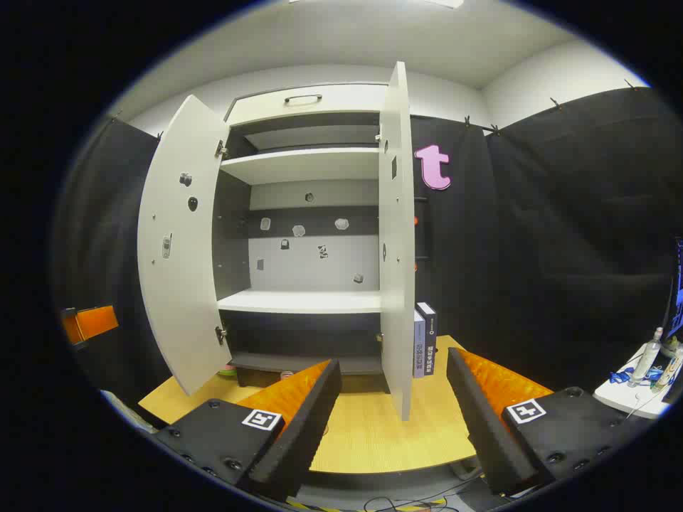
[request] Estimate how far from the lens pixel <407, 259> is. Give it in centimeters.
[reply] ~30 centimeters
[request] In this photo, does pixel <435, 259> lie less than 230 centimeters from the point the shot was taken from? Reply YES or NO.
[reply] YES
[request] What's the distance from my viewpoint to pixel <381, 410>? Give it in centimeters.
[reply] ~53 centimeters
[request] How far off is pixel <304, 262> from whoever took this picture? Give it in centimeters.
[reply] ~88 centimeters
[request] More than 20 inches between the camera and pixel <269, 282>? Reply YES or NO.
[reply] YES
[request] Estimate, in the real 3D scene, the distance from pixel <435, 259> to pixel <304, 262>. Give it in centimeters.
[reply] ~63 centimeters
